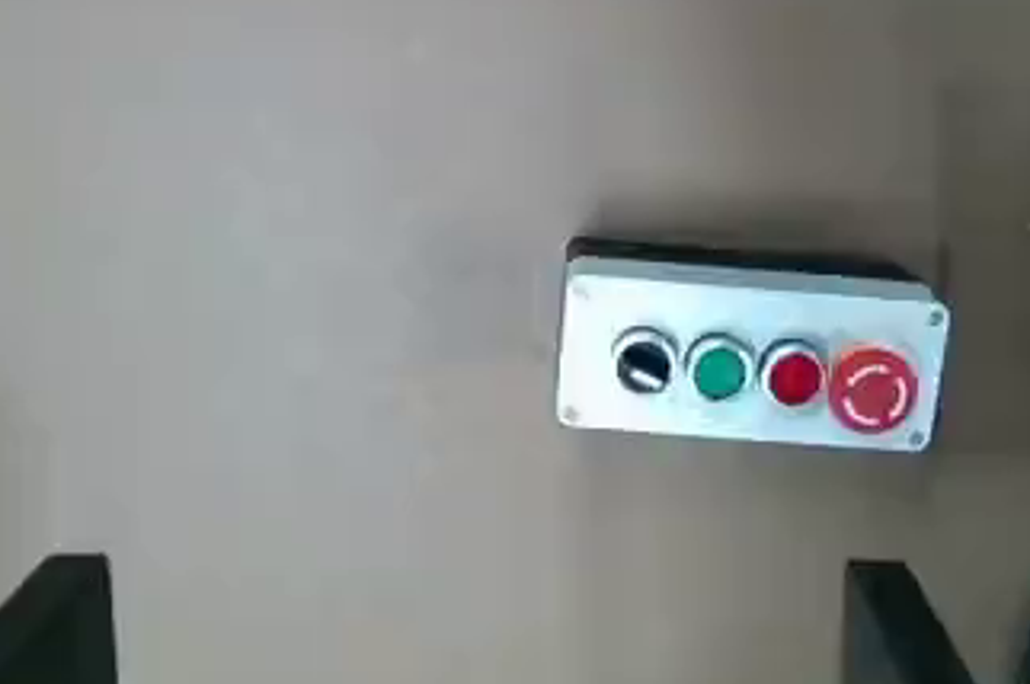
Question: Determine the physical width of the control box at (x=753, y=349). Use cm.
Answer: Around 7.9 cm across.

